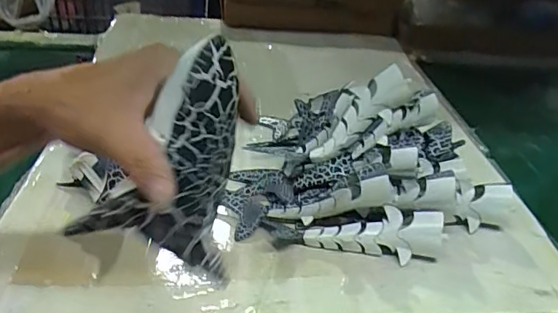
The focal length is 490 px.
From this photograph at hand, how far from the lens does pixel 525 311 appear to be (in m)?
0.48

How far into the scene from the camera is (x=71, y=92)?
33.0 cm

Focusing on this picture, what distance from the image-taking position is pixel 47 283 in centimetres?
46.0

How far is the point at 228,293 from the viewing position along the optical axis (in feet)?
1.54

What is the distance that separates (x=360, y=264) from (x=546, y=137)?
0.48 m

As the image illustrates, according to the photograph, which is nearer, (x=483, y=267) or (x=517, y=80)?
(x=483, y=267)

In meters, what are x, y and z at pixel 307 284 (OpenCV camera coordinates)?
(0.028, 0.127, 0.485)

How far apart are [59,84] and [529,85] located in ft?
3.53

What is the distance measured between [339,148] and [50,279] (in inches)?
13.22

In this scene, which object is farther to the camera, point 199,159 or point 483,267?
point 483,267

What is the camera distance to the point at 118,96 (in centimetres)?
32.5

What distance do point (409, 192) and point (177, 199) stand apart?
0.30m

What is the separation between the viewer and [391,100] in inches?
22.54

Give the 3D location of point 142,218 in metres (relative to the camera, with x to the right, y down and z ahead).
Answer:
(-0.090, 0.041, 0.322)

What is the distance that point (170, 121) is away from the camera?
0.30m

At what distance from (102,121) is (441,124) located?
43.3cm

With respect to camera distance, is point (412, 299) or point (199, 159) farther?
point (412, 299)

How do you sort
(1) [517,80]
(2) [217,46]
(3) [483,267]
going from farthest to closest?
(1) [517,80] > (3) [483,267] > (2) [217,46]

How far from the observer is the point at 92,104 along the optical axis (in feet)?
1.07

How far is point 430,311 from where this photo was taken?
1.508 feet

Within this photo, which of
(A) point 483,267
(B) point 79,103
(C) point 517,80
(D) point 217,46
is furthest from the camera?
(C) point 517,80

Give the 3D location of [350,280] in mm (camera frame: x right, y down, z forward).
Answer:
(72, 125, 491)

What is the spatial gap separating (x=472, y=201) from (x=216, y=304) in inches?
12.15
